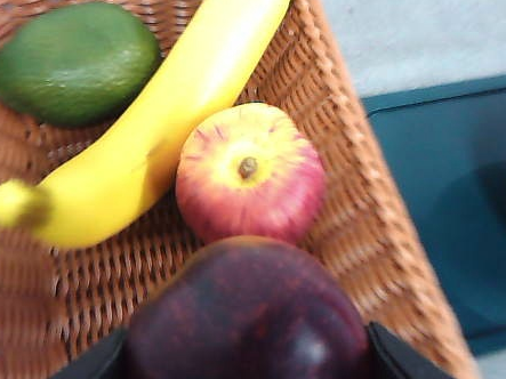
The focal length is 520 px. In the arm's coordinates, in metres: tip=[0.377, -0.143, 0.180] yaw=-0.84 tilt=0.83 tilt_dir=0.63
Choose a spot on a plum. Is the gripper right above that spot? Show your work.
Plum: at (249, 362)
Going straight down, the gripper lands at: (253, 339)
Error right in the picture ≈ -0.004 m
Error up in the picture ≈ -0.010 m
Picture right, in the arm's axes = (cos(yaw), sin(yaw)) = (cos(-0.84), sin(-0.84)) = (0.667, -0.745)
Picture up, in the arm's axes = (-sin(yaw), cos(yaw)) = (0.745, 0.667)
Move = error right × picture right + error up × picture up = -0.004 × (0.667, -0.745) + (-0.010) × (0.745, 0.667) = (-0.010, -0.004) m
Goal = tip + move = (0.377, -0.143) + (-0.010, -0.004) = (0.367, -0.147) m
Distance to move = √((-0.010)² + (-0.004)²) = 0.011 m
Lined up (within 0.02 m)? 0.011 < 0.02, so yes
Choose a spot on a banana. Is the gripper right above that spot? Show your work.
Banana: at (155, 112)
Going straight down, the gripper lands at: (253, 339)
Error right in the picture ≈ -0.038 m
Error up in the picture ≈ 0.130 m
Picture right, in the arm's axes = (cos(yaw), sin(yaw)) = (cos(-0.84), sin(-0.84)) = (0.667, -0.745)
Picture up, in the arm's axes = (-sin(yaw), cos(yaw)) = (0.745, 0.667)
Move = error right × picture right + error up × picture up = -0.038 × (0.667, -0.745) + 0.130 × (0.745, 0.667) = (0.072, 0.115) m
Goal = tip + move = (0.377, -0.143) + (0.072, 0.115) = (0.449, -0.028) m
Distance to move = √(0.072² + 0.115²) = 0.136 m
Lined up (within 0.02 m)? 0.136 ≥ 0.02, so no
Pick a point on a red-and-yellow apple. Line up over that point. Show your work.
Red-and-yellow apple: at (249, 172)
Going straight down, the gripper lands at: (253, 339)
Error right in the picture ≈ 0.006 m
Error up in the picture ≈ 0.089 m
Picture right, in the arm's axes = (cos(yaw), sin(yaw)) = (cos(-0.84), sin(-0.84)) = (0.667, -0.745)
Picture up, in the arm's axes = (-sin(yaw), cos(yaw)) = (0.745, 0.667)
Move = error right × picture right + error up × picture up = 0.006 × (0.667, -0.745) + 0.089 × (0.745, 0.667) = (0.070, 0.055) m
Goal = tip + move = (0.377, -0.143) + (0.070, 0.055) = (0.447, -0.088) m
Distance to move = √(0.070² + 0.055²) = 0.089 m
Lined up before the move (within 0.02 m)? 0.089 ≥ 0.02, so no
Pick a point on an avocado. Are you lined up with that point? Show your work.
Avocado: at (75, 62)
Going straight down, the gripper lands at: (253, 339)
Error right in the picture ≈ -0.077 m
Error up in the picture ≈ 0.152 m
Picture right, in the arm's axes = (cos(yaw), sin(yaw)) = (cos(-0.84), sin(-0.84)) = (0.667, -0.745)
Picture up, in the arm's axes = (-sin(yaw), cos(yaw)) = (0.745, 0.667)
Move = error right × picture right + error up × picture up = -0.077 × (0.667, -0.745) + 0.152 × (0.745, 0.667) = (0.062, 0.159) m
Goal = tip + move = (0.377, -0.143) + (0.062, 0.159) = (0.439, 0.016) m
Distance to move = √(0.062² + 0.159²) = 0.171 m
Lined up (within 0.02 m)? 0.171 ≥ 0.02, so no
